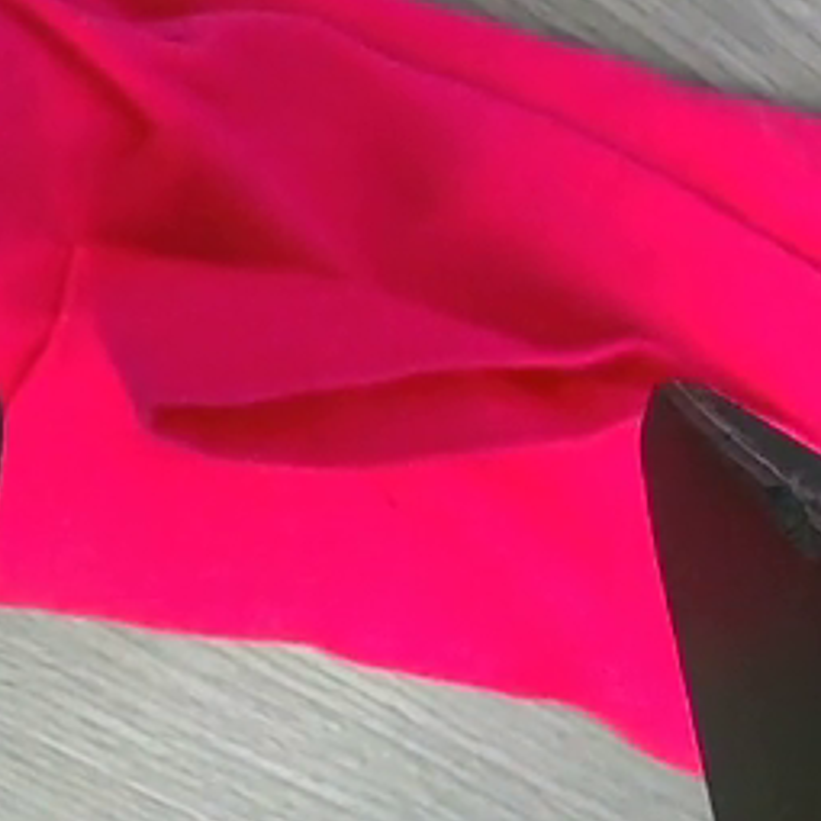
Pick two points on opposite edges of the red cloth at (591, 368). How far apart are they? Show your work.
True size ≈ 11.6 cm
Edges: (503, 690), (670, 82)
Size in the image = √((670 − 503)² + (690 − 82)²) = 631 px
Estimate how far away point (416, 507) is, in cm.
21.7
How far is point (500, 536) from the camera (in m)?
0.220
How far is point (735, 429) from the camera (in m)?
0.126
